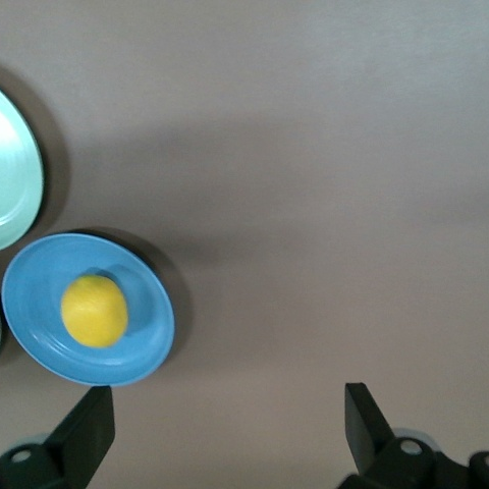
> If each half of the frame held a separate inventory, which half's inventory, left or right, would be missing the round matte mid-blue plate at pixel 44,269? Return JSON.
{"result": "right"}
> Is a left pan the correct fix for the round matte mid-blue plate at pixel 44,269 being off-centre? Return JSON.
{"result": "yes"}
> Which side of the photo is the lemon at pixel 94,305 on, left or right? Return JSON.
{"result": "left"}
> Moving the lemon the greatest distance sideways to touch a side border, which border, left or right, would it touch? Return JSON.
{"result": "right"}
